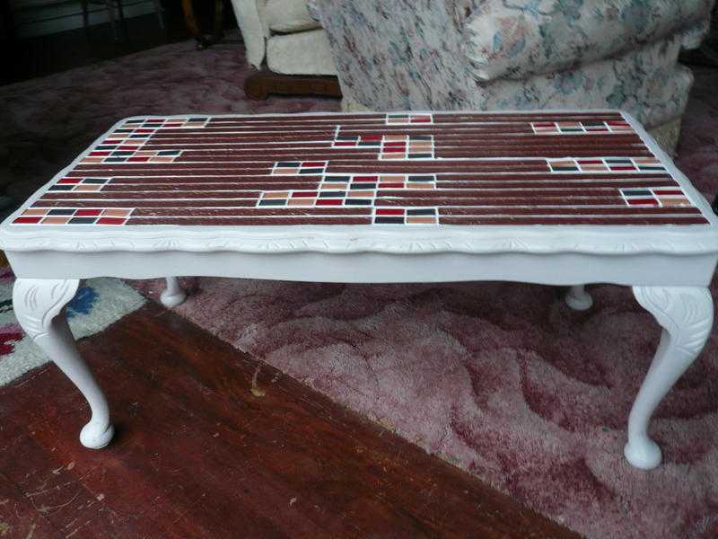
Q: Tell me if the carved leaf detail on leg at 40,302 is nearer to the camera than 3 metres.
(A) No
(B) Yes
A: B
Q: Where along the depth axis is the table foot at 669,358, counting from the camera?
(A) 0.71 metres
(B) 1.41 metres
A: B
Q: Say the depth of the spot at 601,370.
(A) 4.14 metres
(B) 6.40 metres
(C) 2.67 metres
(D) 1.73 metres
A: D
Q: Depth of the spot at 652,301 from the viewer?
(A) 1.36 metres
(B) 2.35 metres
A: A
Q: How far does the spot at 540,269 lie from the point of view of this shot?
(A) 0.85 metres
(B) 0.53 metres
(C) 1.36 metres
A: C
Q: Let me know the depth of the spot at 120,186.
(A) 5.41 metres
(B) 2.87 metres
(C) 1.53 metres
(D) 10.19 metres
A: C
